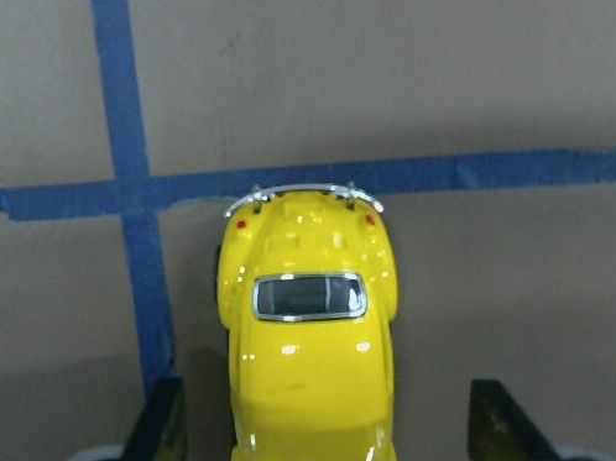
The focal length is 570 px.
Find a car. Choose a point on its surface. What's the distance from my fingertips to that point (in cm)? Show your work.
Where the fingertips would meet: pixel (323, 403), depth ~ 16.0 cm
Car: pixel (307, 357), depth ~ 13.5 cm
Forward = object depth - fingertip depth = 13.5 - 16.0 = -2.5 cm
Right of the fingertips ~ -0.6 cm
Down from the fingertips ~ -2.0 cm
Distance = sqrt(forward**2 + right**2 + down**2) = sqrt((-2.5)**2 + (-0.6)**2 + (-2.0)**2) = 3.3 cm
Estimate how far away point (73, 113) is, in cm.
16.1
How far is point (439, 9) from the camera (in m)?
0.155
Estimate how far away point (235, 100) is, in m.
0.160
